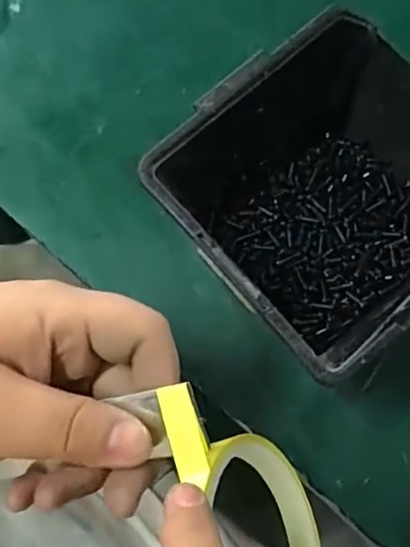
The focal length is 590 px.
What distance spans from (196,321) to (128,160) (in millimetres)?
91

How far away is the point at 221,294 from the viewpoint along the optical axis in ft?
0.950

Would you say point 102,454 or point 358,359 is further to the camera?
point 358,359

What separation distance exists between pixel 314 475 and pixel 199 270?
0.369 ft

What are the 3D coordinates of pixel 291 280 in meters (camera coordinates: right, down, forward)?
(0.041, 0.004, 0.279)

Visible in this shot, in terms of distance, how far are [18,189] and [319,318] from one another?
16.4 centimetres

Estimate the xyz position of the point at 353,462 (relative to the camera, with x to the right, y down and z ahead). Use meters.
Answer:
(0.070, 0.088, 0.267)

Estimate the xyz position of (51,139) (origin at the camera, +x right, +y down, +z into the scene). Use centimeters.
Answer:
(-7.8, -6.7, 31.2)

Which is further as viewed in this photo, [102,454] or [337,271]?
[337,271]

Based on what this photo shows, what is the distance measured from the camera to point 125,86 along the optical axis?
32.2cm

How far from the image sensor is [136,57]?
329 mm

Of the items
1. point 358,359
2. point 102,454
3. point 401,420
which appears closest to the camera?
point 102,454

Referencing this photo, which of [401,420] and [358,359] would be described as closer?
[358,359]

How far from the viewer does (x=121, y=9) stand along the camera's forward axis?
341 mm

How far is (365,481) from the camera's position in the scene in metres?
0.264

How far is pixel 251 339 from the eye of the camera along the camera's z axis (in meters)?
0.282

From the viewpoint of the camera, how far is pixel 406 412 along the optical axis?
272 millimetres

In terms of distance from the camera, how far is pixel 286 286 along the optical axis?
279 millimetres

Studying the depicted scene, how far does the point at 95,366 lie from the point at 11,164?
14.4 centimetres

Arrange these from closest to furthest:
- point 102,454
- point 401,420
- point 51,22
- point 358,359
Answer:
point 102,454, point 358,359, point 401,420, point 51,22

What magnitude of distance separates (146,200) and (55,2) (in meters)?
0.130

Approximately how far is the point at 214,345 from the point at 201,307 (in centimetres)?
2.0

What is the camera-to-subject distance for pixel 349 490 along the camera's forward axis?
0.263 m
